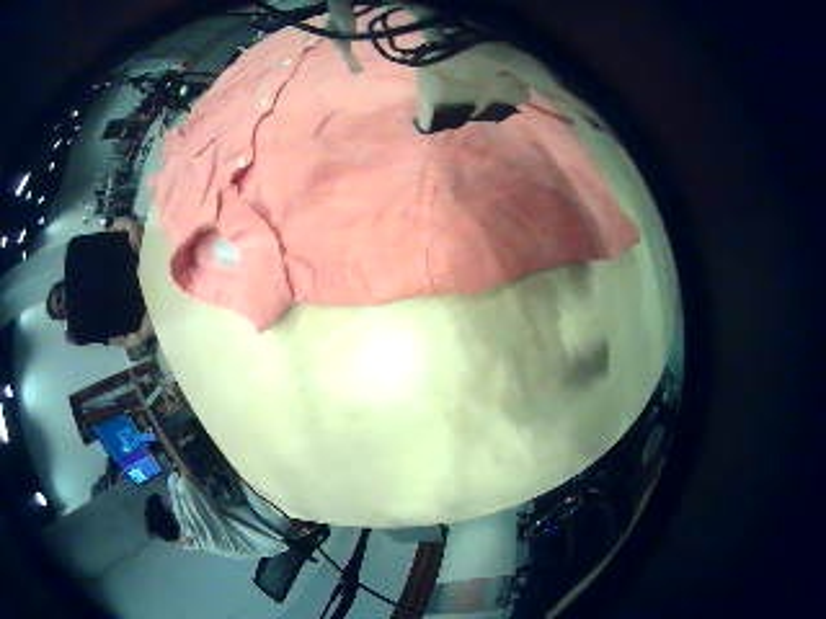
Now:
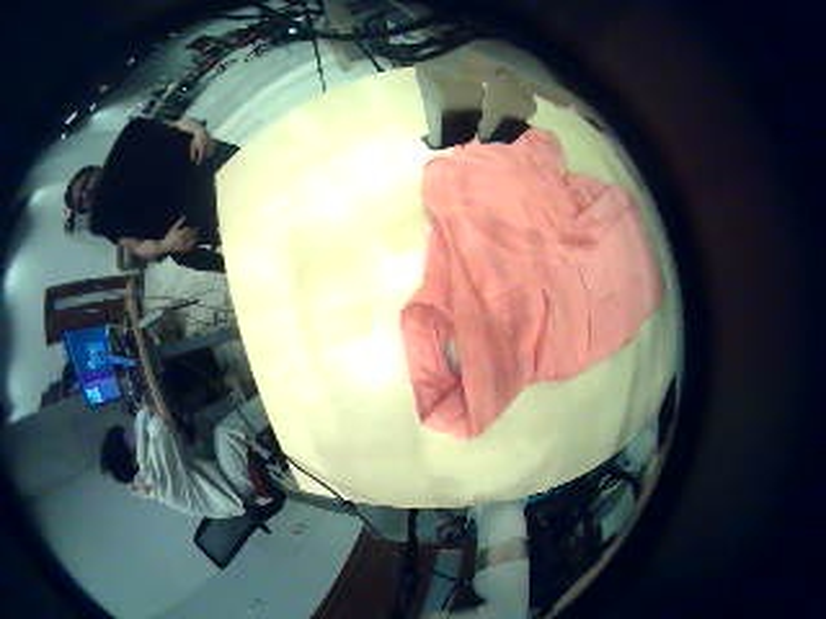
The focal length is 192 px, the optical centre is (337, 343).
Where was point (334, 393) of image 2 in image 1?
[229, 420]
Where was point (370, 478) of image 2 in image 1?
[300, 497]
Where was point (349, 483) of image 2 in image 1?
[294, 503]
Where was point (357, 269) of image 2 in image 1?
[191, 315]
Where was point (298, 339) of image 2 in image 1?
[197, 382]
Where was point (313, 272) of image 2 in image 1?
[181, 328]
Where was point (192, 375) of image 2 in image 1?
hidden
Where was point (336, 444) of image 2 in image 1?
[259, 467]
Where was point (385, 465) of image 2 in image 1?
[297, 483]
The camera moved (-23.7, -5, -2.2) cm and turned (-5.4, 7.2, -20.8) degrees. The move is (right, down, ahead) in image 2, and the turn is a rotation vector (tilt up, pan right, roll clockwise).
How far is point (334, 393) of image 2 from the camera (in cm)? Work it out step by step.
Same point in image 1: (229, 420)
Lens distortion: too large to triangulate
Depth by eye ≈ 28.3 cm
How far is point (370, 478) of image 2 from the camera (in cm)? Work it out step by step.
Same point in image 1: (300, 497)
Lens distortion: too large to triangulate
Depth by eye ≈ 29.3 cm
